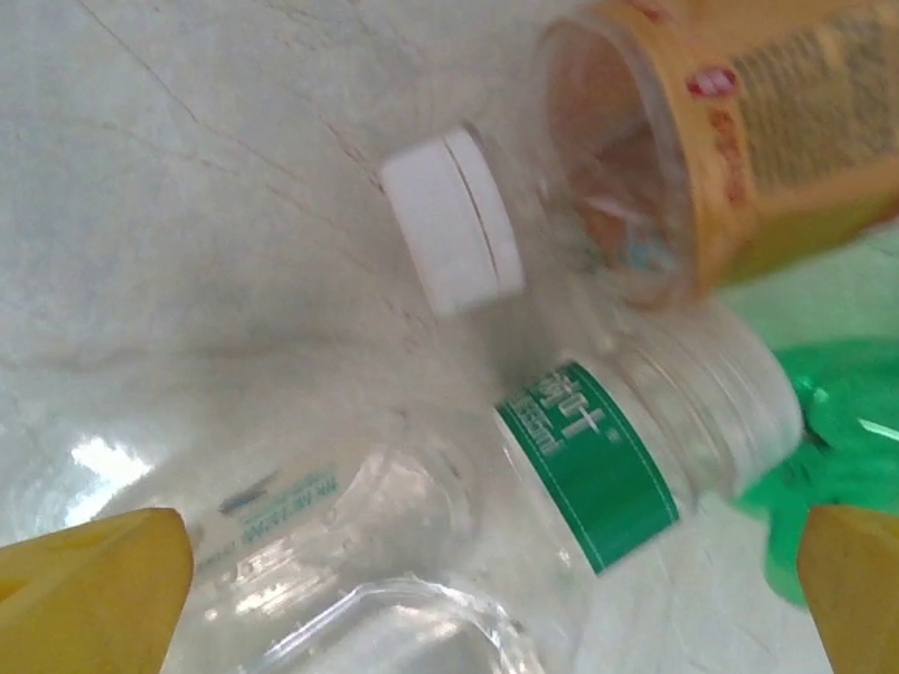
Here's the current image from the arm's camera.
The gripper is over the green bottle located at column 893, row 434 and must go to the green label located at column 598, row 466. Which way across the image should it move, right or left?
Left

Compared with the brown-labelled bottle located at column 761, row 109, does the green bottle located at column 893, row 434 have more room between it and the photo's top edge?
Yes

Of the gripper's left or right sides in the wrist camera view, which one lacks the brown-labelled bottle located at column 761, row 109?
Left

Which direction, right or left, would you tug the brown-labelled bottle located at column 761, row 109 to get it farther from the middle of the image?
Right

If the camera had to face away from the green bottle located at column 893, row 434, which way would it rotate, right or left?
Left

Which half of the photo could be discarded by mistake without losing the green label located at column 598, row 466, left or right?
Left

